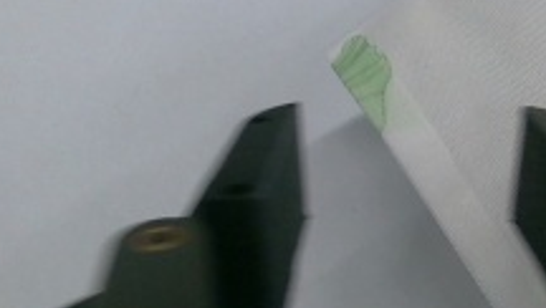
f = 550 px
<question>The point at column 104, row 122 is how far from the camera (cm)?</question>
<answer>18.7cm.</answer>
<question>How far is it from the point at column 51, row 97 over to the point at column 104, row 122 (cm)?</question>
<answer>2.1cm.</answer>
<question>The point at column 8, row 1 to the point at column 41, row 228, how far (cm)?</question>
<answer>9.3cm.</answer>
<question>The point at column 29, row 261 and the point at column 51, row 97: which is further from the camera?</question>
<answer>The point at column 51, row 97.</answer>
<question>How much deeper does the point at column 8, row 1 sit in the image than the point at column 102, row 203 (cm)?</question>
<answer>4.4cm.</answer>
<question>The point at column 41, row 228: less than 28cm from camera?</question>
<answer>Yes.</answer>
